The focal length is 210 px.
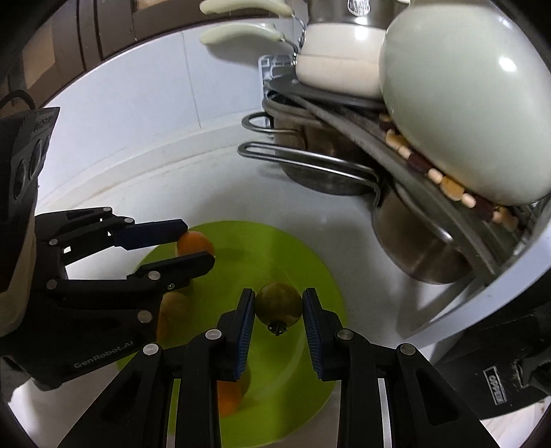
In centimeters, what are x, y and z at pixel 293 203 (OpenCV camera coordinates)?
(1.9, -4.2, 27.1)

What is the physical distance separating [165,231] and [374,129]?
0.590 ft

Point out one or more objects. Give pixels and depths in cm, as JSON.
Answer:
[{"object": "orange", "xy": [195, 242], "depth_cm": 15.0}, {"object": "green tomato", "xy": [278, 307], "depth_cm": 11.0}]

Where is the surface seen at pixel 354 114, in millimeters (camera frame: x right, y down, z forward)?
(67, -108, 157)

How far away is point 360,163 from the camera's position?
21.5 cm

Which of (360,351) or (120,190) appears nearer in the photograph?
(360,351)

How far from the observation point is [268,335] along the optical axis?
16.7 cm

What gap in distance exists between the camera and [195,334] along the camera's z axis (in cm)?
16.6

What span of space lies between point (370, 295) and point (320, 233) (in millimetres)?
89

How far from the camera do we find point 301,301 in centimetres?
11.7

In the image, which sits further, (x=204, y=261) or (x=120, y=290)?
(x=204, y=261)

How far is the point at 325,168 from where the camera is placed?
208mm

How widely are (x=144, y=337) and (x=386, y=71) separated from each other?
0.19 metres

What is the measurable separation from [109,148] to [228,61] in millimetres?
273

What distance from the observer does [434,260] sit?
0.533ft

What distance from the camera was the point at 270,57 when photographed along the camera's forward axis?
246mm

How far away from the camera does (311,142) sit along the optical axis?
0.22 m
